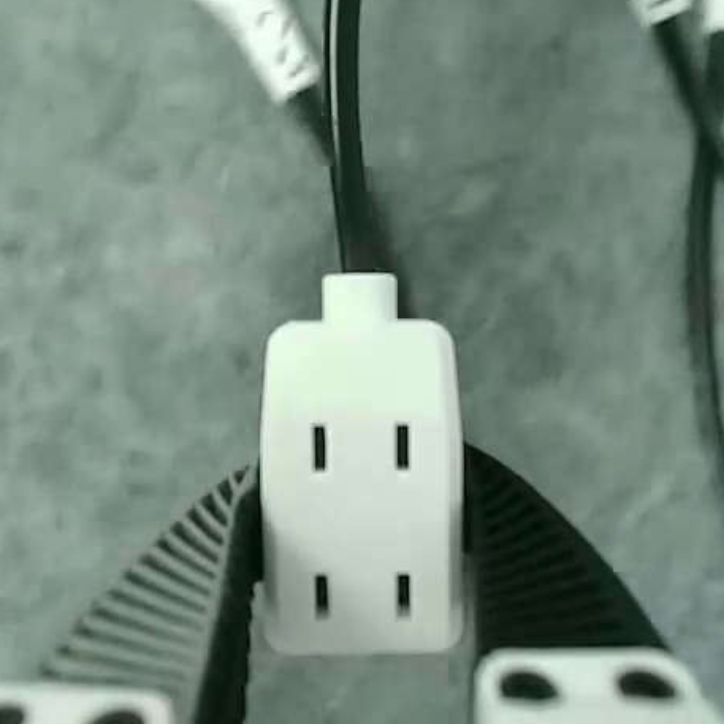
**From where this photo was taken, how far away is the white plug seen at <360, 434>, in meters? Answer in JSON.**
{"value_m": 0.099}

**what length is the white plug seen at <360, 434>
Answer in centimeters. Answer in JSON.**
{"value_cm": 5.2}

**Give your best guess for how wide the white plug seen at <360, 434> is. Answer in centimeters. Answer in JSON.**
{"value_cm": 2.8}

